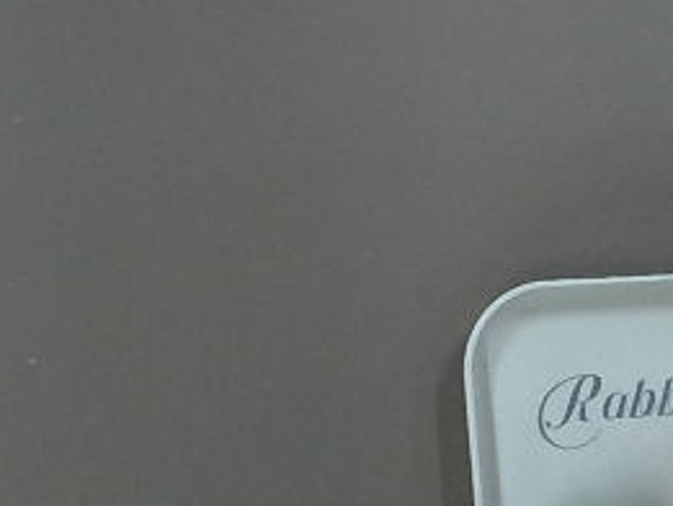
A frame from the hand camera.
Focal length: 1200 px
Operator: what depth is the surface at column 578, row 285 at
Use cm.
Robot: 46.2
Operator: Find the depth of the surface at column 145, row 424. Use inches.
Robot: 17.5
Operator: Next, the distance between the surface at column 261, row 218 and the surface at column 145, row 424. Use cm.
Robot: 8.8
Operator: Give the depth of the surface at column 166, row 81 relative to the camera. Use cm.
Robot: 47.3
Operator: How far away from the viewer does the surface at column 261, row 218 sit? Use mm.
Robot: 465
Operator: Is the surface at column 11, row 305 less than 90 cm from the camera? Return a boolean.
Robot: True
